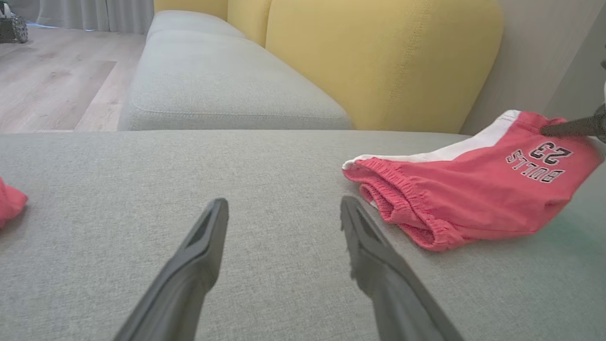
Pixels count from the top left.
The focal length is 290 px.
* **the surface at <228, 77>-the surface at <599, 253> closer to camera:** the surface at <599, 253>
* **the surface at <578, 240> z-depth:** 14.5 in
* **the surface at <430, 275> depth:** 10.2 in
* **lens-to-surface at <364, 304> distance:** 8.7 in
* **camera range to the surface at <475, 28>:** 27.5 in
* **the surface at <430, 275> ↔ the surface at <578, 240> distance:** 10.3 in
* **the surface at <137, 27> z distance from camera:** 124.3 in
